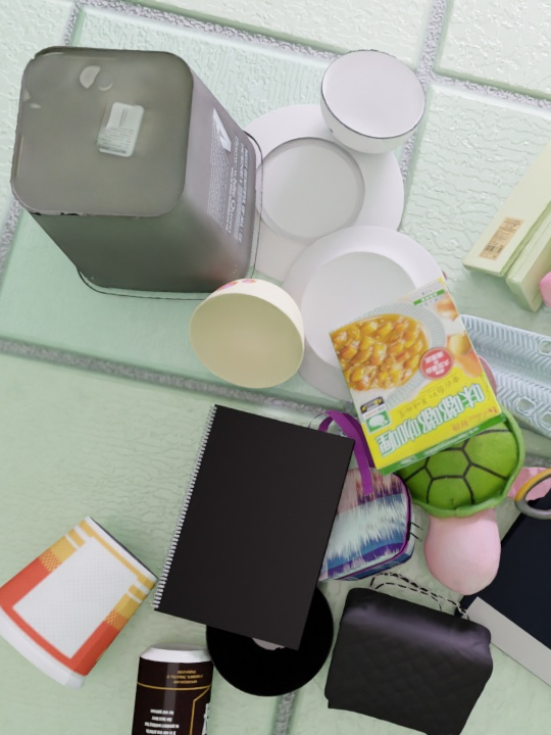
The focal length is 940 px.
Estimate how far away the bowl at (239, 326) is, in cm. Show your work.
Edges: (189, 331), (303, 331)
True span ≈ 11.9 cm
Apparent span = 303 - 189 = 114 px
Distance = focal length × true span / apparent span = 940 × 11.9 / 114 = 98.1 cm
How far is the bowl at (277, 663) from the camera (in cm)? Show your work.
Edges: (212, 661), (333, 619)
True span ≈ 12.8 cm
Apparent span = √((333 - 212)² + (661 - 619)²) = 128 px
Distance = focal length × true span / apparent span = 940 × 12.8 / 128 = 94.0 cm
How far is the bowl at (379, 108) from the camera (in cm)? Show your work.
Edges: (320, 100), (426, 100)
True span ≈ 11.5 cm
Apparent span = 426 - 320 = 106 px
Distance = focal length × true span / apparent span = 940 × 11.5 / 106 = 102.0 cm
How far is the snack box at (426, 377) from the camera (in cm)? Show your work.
Edges: (378, 306), (443, 449)
True span ≈ 15.5 cm
Apparent span = √((443 - 378)² + (449 - 306)²) = 157 px
Distance = focal length × true span / apparent span = 940 × 15.5 / 157 = 92.8 cm
